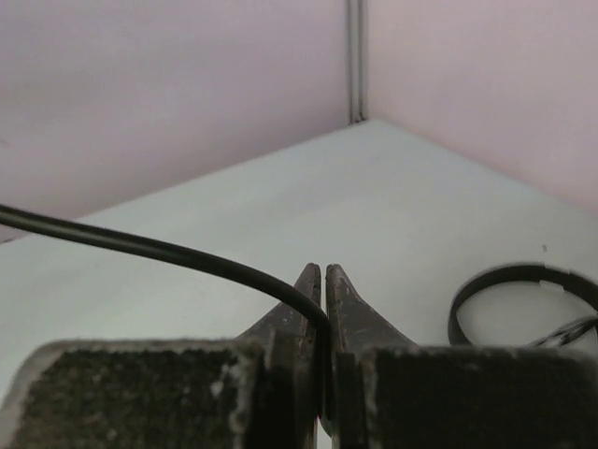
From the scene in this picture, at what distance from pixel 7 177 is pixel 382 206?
0.539 metres

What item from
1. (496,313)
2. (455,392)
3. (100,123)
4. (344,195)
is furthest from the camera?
(100,123)

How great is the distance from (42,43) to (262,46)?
0.320 m

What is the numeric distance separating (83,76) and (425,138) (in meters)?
0.549

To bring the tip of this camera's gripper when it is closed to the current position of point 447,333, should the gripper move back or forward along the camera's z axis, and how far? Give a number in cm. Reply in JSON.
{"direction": "forward", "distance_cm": 22.1}

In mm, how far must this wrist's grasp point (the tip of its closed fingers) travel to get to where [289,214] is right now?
410

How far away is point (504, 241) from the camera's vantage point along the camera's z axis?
466 millimetres

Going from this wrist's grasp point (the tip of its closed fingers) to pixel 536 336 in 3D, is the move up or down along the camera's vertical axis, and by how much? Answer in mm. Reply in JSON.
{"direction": "down", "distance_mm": 85}

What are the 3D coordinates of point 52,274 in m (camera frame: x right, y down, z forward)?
(-0.296, 0.060, 0.501)

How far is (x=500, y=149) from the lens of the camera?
0.579m

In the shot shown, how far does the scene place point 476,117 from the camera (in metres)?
0.595

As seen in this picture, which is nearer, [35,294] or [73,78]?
[35,294]

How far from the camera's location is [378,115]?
2.626 feet

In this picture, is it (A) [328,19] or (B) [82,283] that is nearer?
(B) [82,283]

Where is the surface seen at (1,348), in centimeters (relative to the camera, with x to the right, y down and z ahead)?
(-29.4, 12.3, 41.4)

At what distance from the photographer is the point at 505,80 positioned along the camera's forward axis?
21.10 inches

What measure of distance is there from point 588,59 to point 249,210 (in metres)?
0.455

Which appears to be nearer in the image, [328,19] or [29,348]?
[29,348]

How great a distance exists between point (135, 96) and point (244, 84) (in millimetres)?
182

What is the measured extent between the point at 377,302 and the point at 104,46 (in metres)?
0.517

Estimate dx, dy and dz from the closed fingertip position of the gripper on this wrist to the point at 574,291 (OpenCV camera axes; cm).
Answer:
(26.7, 4.9, 23.3)

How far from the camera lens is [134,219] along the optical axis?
58.5 cm

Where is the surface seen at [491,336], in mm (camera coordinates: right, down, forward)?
(179, 104, 362)

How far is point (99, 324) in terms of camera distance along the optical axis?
16.79 inches

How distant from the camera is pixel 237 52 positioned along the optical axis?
0.681 metres

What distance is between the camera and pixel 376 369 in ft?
0.108

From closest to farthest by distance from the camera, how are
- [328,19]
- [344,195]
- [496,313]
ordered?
[496,313]
[344,195]
[328,19]
